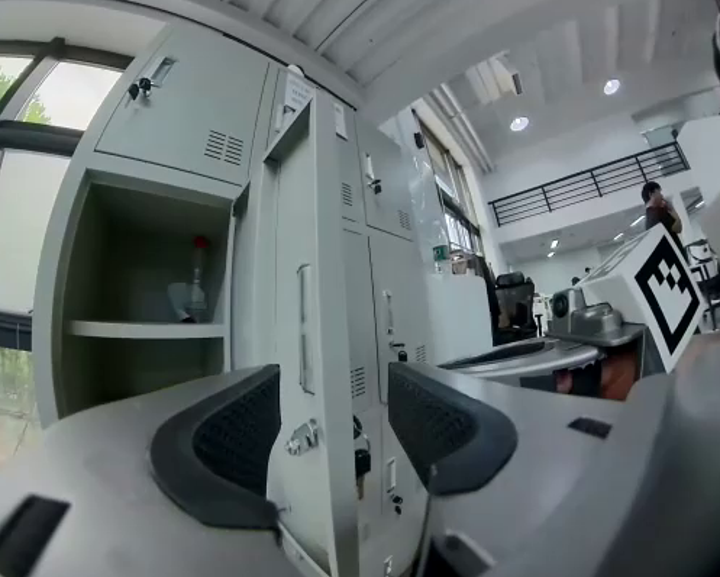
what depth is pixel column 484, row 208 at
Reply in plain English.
Somewhere near 5278 millimeters.

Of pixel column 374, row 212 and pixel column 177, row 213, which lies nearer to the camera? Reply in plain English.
Should be pixel column 177, row 213.

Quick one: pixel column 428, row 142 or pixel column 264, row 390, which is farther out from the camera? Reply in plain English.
Probably pixel column 428, row 142.

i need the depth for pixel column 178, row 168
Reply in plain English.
It's roughly 239 millimeters from the lens.

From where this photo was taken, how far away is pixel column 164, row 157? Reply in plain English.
Looks like 220 millimeters.

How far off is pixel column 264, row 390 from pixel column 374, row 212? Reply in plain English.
roughly 587 millimeters

